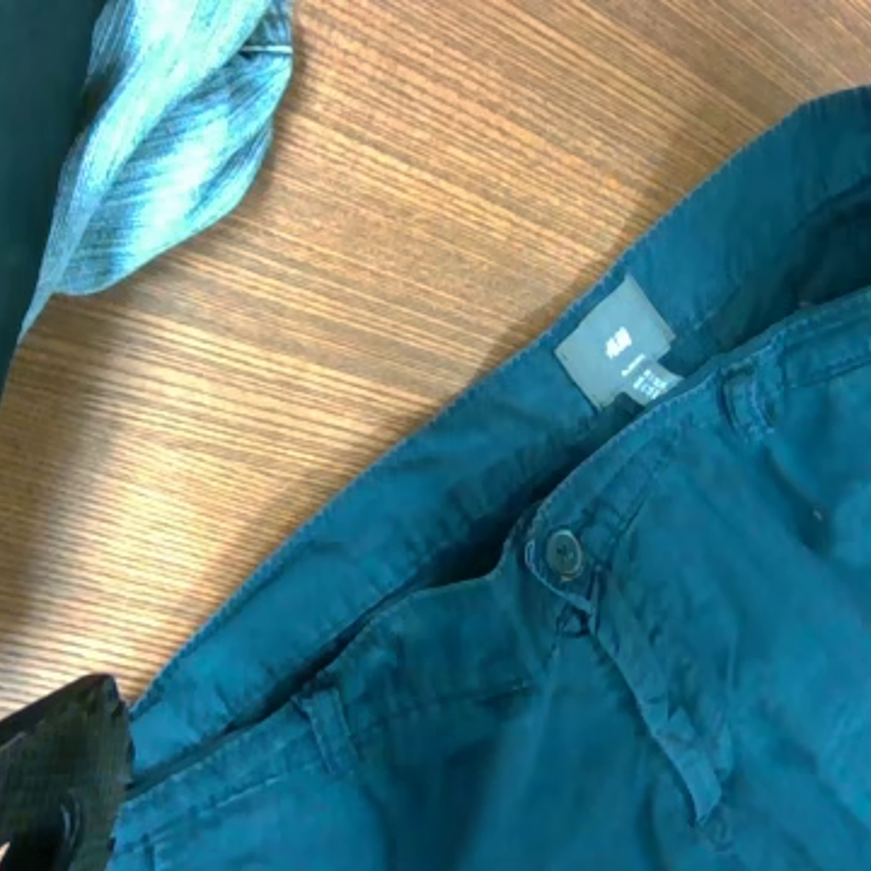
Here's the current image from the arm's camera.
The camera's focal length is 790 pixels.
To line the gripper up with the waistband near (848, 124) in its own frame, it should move 10.8 centimetres right and 5.2 centimetres up.
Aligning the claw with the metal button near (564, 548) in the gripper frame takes 1.6 centimetres right and 6.2 centimetres down.
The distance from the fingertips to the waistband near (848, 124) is 23.4 centimetres.
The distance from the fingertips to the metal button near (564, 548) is 14.3 centimetres.
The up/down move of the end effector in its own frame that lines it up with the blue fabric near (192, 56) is 7.2 centimetres up.
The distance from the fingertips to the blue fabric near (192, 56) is 16.0 centimetres.
